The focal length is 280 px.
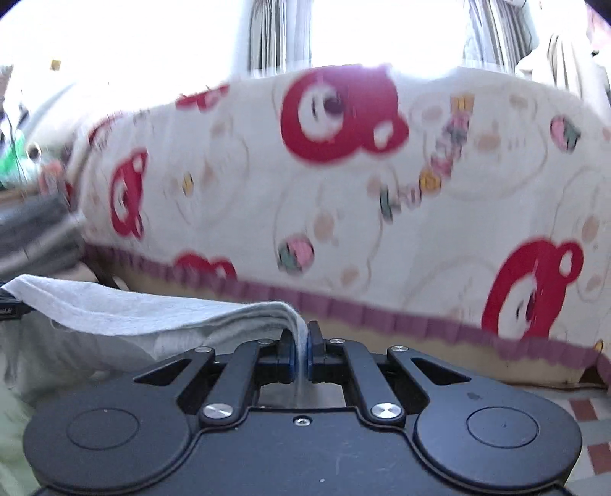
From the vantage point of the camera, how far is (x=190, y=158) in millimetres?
527

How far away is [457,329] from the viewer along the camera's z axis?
0.417 meters

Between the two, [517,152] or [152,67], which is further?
[152,67]

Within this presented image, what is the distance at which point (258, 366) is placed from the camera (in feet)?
0.294

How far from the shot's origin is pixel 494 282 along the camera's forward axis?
373 millimetres

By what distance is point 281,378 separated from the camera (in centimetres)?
9.2

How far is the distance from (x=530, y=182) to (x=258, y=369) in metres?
0.480

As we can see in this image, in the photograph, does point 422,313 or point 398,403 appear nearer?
point 398,403

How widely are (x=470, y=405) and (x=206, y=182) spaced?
1.839ft

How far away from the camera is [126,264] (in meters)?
0.679

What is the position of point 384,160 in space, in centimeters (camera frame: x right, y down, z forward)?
(13.5, -16.7, 41.3)

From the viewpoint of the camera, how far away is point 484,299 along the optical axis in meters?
0.385

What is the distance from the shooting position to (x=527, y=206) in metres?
0.332

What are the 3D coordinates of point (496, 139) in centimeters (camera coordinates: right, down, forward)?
(31.2, -20.0, 33.6)

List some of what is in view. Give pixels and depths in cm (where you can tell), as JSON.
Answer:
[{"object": "purple frill", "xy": [343, 308], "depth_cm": 49.0}, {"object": "garment", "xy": [133, 316]}]

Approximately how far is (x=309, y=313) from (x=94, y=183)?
727mm

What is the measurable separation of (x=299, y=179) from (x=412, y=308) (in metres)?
0.290

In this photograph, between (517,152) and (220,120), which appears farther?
(220,120)
